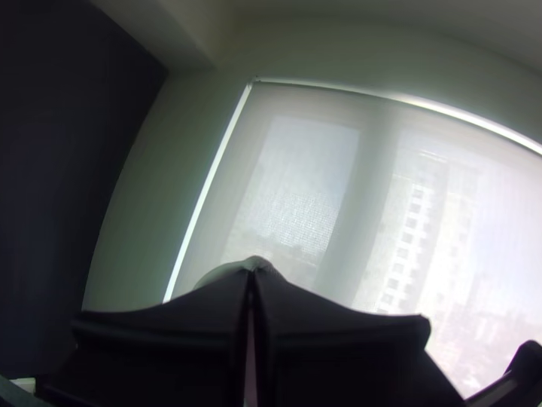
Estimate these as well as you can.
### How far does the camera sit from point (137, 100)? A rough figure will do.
117 cm

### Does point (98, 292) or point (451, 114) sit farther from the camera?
point (98, 292)

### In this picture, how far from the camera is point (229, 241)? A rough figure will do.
88 cm

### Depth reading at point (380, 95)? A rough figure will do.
80 cm

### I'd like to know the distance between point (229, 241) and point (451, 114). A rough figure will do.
90 cm

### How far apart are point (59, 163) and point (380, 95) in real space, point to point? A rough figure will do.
133 cm

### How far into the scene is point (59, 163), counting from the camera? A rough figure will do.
85 cm

